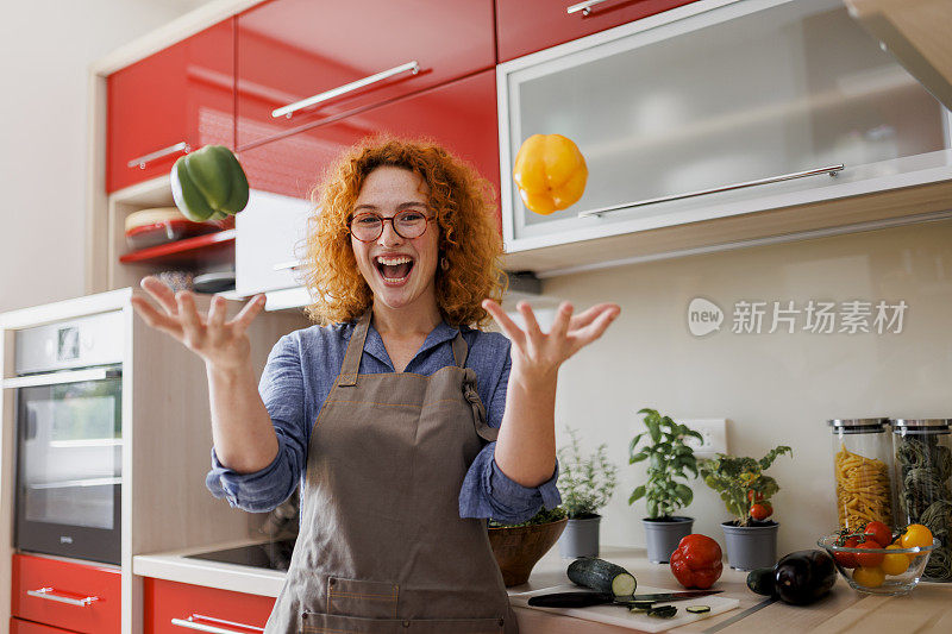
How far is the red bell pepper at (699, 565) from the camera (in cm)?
141.0
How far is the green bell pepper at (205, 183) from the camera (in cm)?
94.2
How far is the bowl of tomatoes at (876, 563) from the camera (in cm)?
129.8
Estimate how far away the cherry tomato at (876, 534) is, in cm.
131.2
